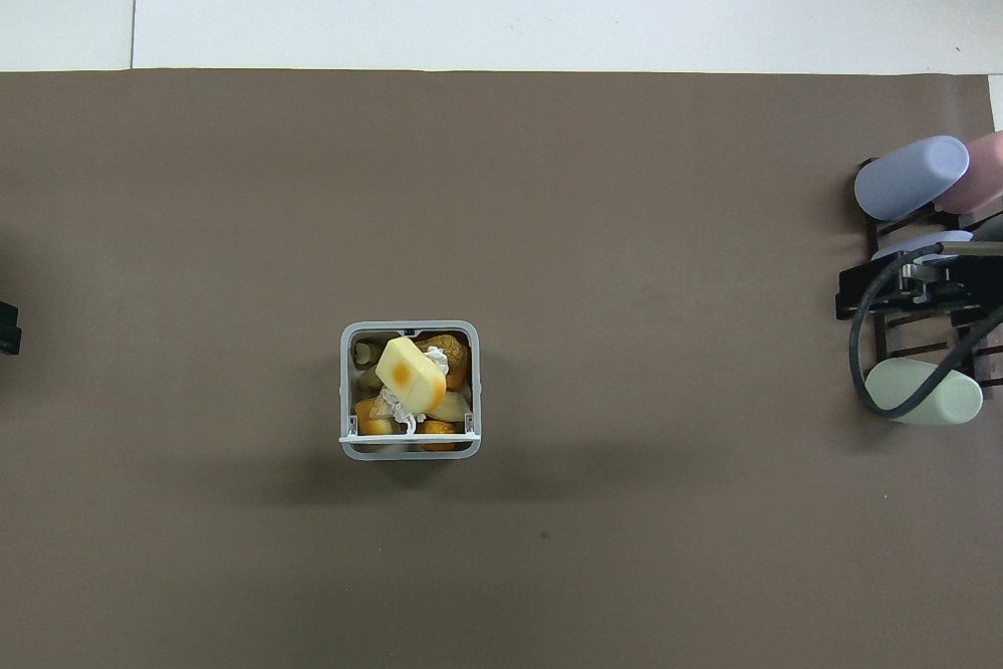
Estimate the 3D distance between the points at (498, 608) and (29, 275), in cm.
71.9
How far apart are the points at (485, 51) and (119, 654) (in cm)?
88.1
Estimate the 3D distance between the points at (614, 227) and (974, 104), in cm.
49.6
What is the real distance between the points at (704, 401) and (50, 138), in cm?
89.6
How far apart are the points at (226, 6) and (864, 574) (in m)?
1.08
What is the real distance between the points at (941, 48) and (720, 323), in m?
0.49
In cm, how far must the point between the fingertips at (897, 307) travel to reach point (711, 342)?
31.6
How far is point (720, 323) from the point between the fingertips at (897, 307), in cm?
31.8
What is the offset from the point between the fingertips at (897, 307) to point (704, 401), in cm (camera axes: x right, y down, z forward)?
-2.2, 9.1, 31.0
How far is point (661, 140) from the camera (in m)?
0.89
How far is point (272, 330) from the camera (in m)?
0.87
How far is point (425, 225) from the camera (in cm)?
88.0
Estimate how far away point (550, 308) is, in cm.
86.7
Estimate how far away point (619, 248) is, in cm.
87.6
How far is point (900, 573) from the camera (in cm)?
83.0
